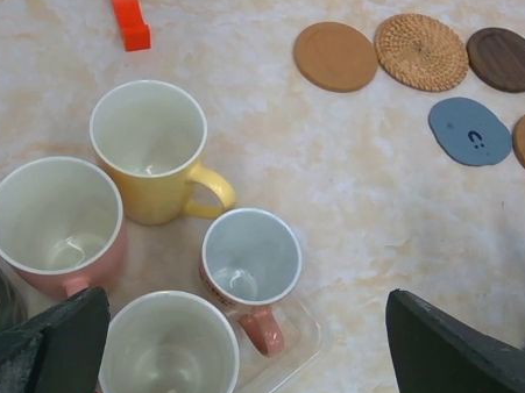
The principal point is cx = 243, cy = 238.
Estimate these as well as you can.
<question>How is the pink handle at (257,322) positioned relative to the gripper's fingertips? Answer with x, y, z in inches, where the camera axes are x right, y down, z forward.</question>
<answer>(0.4, 1.5, 7.6)</answer>
